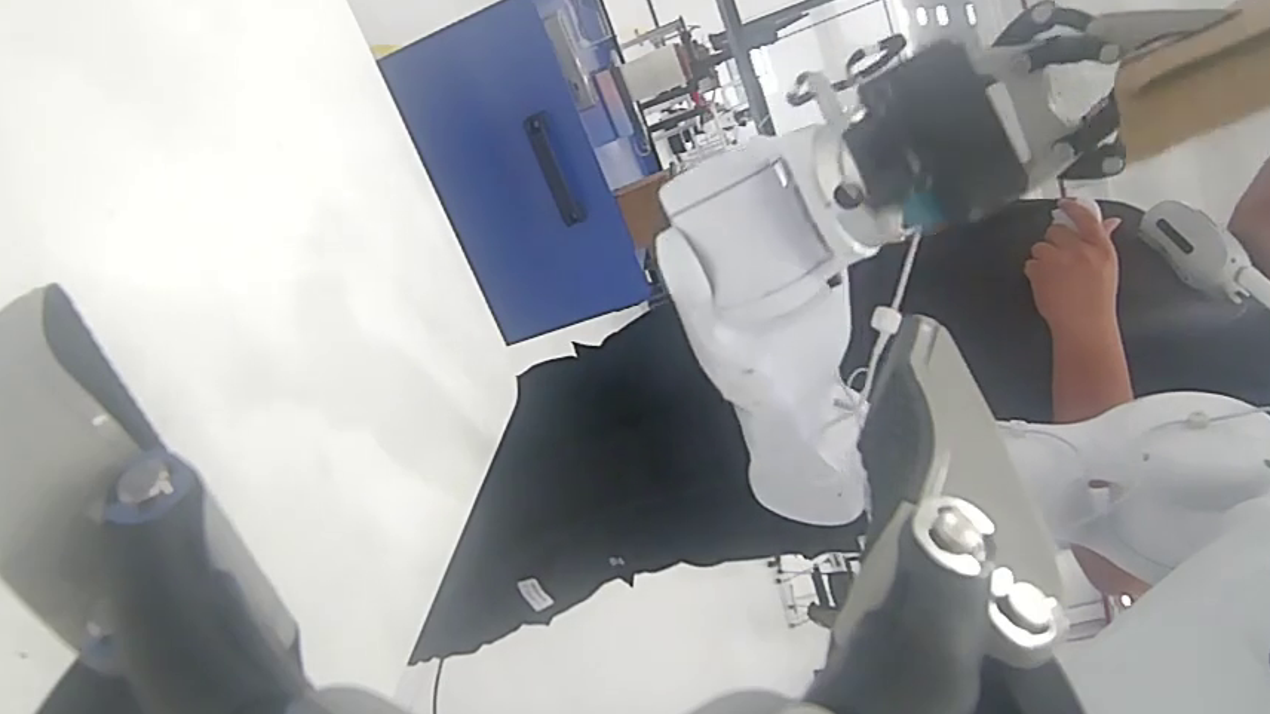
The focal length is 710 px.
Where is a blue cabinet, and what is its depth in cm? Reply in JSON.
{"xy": [521, 165], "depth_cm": 86.5}
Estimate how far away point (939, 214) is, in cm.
27.0
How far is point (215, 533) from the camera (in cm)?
7.5
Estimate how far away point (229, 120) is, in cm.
47.5
